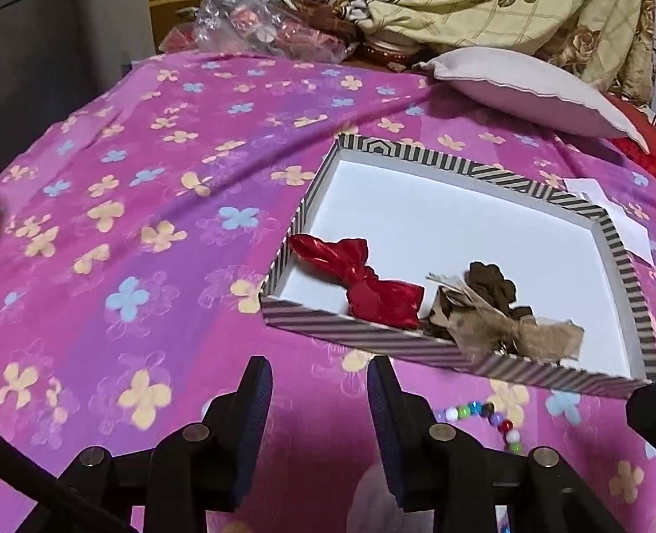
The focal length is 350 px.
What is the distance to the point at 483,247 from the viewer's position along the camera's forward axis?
0.311m

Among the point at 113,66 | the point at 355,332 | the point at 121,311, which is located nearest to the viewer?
the point at 355,332

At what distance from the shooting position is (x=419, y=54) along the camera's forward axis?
0.761 meters

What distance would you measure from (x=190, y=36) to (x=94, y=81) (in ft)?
2.944

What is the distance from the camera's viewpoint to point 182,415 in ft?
0.648

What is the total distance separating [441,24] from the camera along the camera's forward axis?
0.705m

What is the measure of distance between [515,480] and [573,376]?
19.1 cm

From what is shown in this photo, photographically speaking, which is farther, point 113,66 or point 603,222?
point 113,66

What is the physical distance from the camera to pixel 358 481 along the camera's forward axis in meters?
0.179

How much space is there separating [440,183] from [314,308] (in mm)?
238

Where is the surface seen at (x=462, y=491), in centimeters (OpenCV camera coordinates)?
(2.7, 4.5, 5.7)

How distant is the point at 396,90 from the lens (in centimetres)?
56.7

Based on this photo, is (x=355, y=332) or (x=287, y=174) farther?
(x=287, y=174)

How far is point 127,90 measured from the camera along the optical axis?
0.527 meters

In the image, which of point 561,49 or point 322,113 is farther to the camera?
point 561,49

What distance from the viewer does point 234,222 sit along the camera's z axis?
0.317 m

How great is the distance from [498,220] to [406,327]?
20.1 cm

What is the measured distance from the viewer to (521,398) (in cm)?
21.6

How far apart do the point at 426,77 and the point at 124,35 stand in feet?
4.374

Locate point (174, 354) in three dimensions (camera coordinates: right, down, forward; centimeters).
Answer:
(-10.8, 6.1, 22.6)

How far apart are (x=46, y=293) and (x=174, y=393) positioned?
0.544ft

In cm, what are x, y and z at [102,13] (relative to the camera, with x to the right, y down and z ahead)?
(-97.0, -111.7, 99.7)

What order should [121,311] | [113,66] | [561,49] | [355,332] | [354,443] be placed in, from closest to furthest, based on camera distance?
[354,443] < [355,332] < [121,311] < [561,49] < [113,66]
